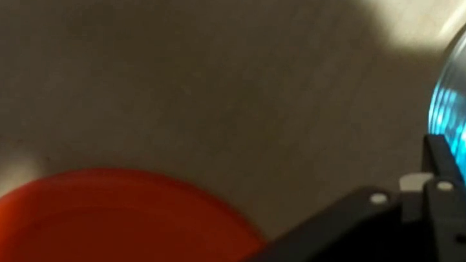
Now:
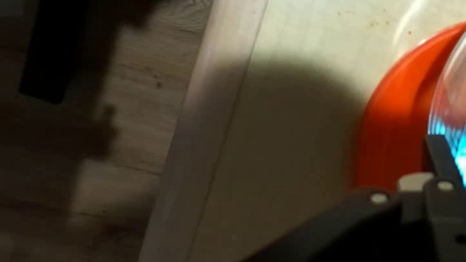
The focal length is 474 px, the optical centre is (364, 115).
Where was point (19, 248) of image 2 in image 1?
out of view
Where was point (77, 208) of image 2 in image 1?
out of view
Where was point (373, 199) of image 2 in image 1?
on the gripper
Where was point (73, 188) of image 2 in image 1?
out of view
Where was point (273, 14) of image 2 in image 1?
out of view
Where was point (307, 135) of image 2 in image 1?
out of view
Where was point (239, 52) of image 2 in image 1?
out of view
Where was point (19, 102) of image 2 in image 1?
out of view
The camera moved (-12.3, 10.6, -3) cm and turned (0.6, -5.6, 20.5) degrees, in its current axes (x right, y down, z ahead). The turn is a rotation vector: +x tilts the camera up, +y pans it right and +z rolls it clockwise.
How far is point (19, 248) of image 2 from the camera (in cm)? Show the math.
Match in image 1: out of view, so can't triangulate
Estimated depth: about 109.3 cm
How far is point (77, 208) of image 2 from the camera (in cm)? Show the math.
Match in image 1: out of view, so can't triangulate
Estimated depth: about 108.9 cm
